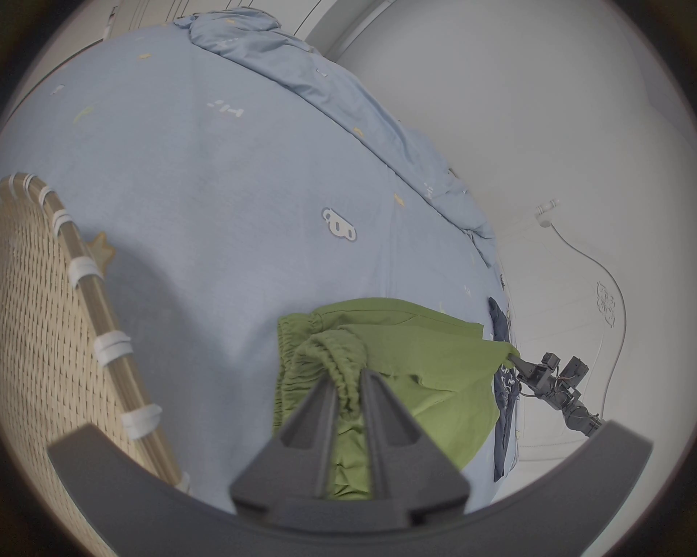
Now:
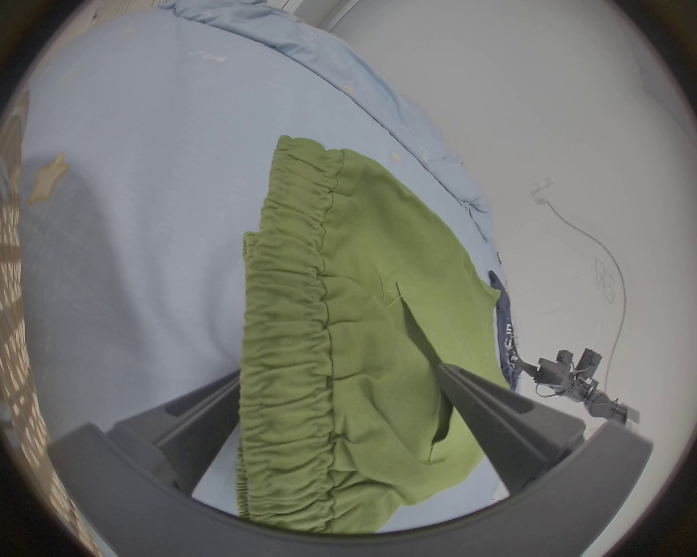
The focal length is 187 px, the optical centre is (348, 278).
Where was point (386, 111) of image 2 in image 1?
[393, 151]
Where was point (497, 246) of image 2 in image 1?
[500, 268]
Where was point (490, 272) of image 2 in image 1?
[490, 299]
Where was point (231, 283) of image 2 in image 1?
[269, 352]
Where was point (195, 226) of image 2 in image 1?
[240, 311]
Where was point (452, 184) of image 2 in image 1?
[455, 216]
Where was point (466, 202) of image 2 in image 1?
[469, 230]
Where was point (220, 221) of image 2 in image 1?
[257, 305]
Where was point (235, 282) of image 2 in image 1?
[272, 351]
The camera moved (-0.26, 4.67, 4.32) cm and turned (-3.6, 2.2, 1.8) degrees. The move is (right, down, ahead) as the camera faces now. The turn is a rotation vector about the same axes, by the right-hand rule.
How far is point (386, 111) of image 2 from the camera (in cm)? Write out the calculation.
In image 1: (393, 151)
Lens distortion: too large to triangulate
Estimated depth ~ 34.0 cm
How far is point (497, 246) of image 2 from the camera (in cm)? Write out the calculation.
In image 1: (500, 268)
Lens distortion: too large to triangulate
Estimated depth ~ 98.1 cm
